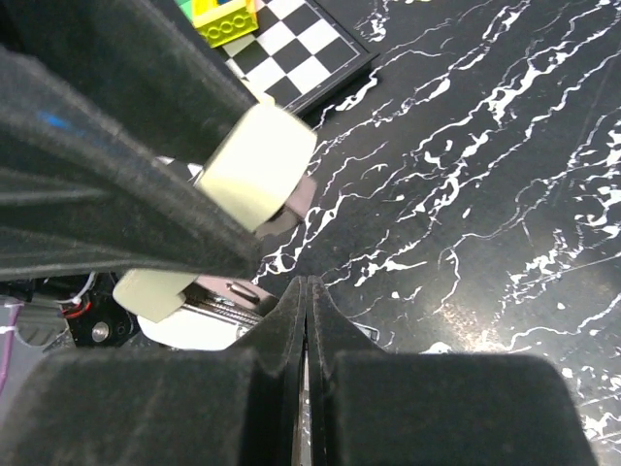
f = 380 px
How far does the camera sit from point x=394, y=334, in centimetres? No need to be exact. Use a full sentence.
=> In camera coordinates, point x=394, y=334 has a depth of 32 centimetres.
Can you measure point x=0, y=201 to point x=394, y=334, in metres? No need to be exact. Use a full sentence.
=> Taking depth into account, point x=0, y=201 and point x=394, y=334 are 0.29 metres apart.
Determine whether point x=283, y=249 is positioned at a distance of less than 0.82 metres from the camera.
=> Yes.
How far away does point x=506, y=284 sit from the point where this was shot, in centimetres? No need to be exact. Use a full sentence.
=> From where the picture was taken, point x=506, y=284 is about 31 centimetres away.
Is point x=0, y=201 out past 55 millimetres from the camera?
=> Yes.
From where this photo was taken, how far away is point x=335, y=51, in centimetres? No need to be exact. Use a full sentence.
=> The distance between the lens and point x=335, y=51 is 40 centimetres.
